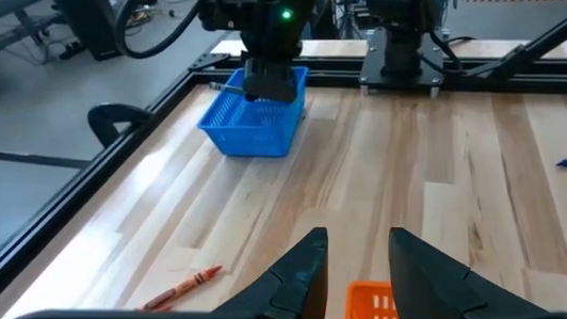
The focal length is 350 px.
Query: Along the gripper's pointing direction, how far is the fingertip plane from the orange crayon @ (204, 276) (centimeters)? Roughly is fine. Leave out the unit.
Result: 18
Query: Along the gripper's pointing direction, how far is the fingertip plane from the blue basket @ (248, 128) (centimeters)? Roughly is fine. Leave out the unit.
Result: 31
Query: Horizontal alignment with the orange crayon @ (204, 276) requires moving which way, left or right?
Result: left
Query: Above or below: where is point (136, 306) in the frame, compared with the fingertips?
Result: below
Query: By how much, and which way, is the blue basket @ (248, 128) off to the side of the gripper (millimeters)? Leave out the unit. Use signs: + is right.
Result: -109
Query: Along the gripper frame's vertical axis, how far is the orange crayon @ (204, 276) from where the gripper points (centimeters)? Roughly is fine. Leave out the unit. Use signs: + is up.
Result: -14
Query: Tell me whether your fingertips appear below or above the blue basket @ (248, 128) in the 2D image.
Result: below
